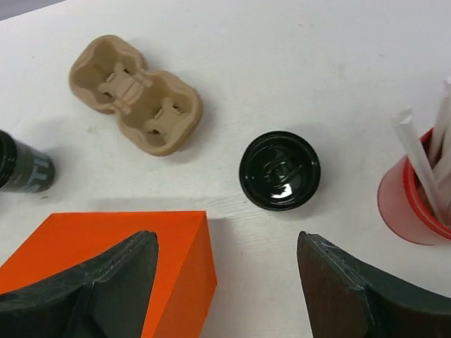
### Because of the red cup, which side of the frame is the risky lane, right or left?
right

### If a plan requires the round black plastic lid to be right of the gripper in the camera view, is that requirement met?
yes

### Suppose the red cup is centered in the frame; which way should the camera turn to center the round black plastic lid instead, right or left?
left

